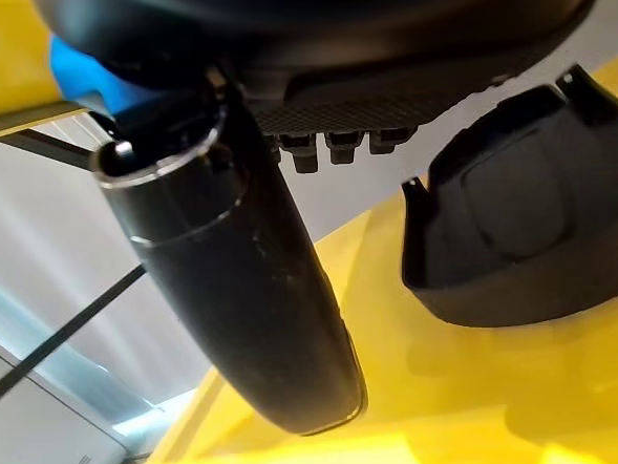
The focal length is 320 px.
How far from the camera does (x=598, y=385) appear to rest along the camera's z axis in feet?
0.42

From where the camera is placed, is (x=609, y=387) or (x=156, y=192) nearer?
(x=156, y=192)

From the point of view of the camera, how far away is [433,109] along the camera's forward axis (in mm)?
68

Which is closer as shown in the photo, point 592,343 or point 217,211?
point 217,211

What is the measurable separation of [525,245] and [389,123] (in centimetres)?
15.6

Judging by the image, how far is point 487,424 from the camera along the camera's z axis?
5.83 inches

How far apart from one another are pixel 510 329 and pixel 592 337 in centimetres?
3.9

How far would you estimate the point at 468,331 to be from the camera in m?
0.20

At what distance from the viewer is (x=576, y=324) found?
0.15 meters

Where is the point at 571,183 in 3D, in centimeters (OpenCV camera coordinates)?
(15.7, -2.9, 19.0)

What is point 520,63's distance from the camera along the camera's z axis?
0.06 meters

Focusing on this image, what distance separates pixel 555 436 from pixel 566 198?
128 millimetres

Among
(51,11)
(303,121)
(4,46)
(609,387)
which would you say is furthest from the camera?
(4,46)

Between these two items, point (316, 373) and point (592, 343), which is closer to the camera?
point (316, 373)

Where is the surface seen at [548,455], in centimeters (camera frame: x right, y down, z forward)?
(9.6, 9.0, 12.2)

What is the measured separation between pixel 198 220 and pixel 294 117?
30 mm

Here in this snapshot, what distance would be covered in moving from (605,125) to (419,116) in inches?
8.41

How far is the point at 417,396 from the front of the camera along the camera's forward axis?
18.7 centimetres

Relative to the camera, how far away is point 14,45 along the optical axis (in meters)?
0.19

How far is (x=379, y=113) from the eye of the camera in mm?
68

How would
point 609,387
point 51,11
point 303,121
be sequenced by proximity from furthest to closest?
point 609,387
point 303,121
point 51,11

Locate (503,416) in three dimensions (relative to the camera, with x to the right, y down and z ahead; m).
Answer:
(0.092, 0.088, 0.146)

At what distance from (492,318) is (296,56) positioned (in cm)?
17.5
